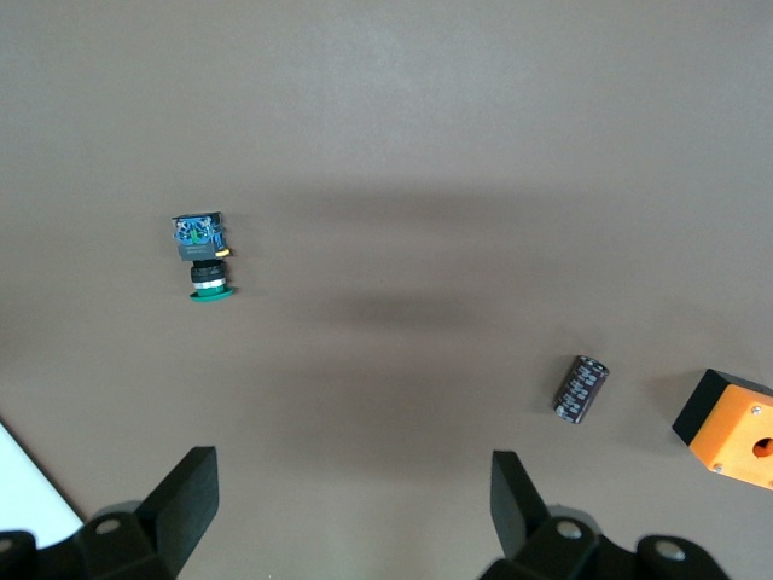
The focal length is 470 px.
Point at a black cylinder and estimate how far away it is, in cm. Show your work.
Pixel: (580, 387)
Edge pixels: (561, 417), (595, 360)
Span in pixels = sqrt((595 - 561)^2 + (417 - 360)^2) = 66 px
Physical span ≈ 6.5 cm
Depth = focal length * physical span / span in pixels = 470 * 6.5 / 66 = 46.3 cm
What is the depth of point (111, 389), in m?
0.49
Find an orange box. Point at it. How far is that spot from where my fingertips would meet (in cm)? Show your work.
Where the fingertips would meet: at (358, 462), depth ≈ 16.4 cm
Orange box: at (736, 428), depth ≈ 41.4 cm
Forward = object depth - fingertip depth = 41.4 - 16.4 = 25.0 cm
Right of the fingertips ≈ 32.1 cm
Down from the fingertips ≈ 6.2 cm
Straight-line distance = sqrt(forward^2 + right^2 + down^2) = sqrt(25.0^2 + 32.1^2 + 6.2^2) = 41.2 cm
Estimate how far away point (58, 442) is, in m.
0.52
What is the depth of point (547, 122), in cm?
39.5
